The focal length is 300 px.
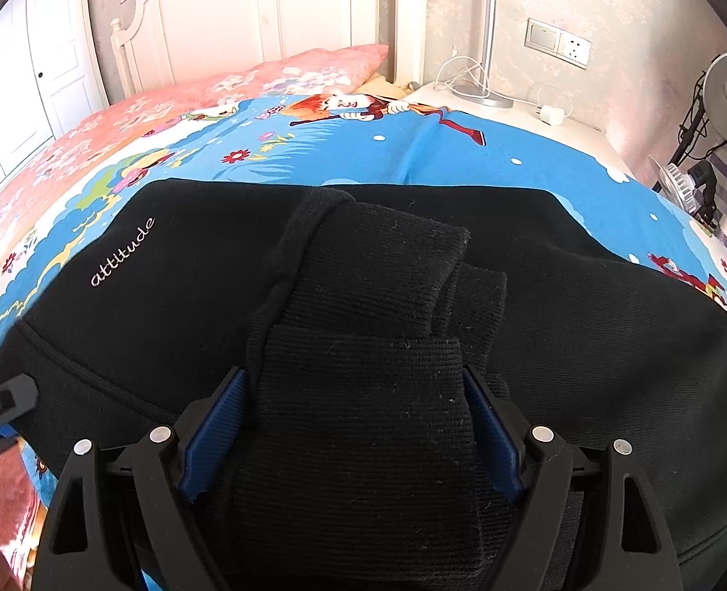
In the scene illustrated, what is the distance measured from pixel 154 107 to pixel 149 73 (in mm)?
612

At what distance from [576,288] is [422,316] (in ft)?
0.362

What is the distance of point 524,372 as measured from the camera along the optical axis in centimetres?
12.2

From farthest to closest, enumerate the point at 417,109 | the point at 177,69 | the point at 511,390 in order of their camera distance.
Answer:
the point at 177,69 → the point at 417,109 → the point at 511,390

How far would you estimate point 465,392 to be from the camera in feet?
0.316

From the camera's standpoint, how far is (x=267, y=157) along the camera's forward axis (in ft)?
0.914

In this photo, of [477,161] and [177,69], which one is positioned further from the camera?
[177,69]

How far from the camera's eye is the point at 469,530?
6.1 cm

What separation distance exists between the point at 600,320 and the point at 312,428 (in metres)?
0.156

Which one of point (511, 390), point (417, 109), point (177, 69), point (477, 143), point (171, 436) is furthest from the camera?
point (177, 69)

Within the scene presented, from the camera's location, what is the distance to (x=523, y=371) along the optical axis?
122 mm

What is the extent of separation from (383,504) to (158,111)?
0.982m

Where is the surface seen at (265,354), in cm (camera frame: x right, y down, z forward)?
(-3.3, 2.0, 9.8)

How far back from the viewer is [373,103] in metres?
0.380

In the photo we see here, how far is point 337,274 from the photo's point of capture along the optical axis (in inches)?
4.06

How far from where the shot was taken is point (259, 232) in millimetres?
151

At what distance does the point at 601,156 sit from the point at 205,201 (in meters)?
0.661

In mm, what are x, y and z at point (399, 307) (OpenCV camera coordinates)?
(12, 4, 96)

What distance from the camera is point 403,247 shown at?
0.357ft

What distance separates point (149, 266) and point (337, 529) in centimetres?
16.0

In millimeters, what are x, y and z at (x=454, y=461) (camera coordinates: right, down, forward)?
(27, 49, 77)

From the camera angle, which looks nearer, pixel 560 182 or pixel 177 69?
pixel 560 182
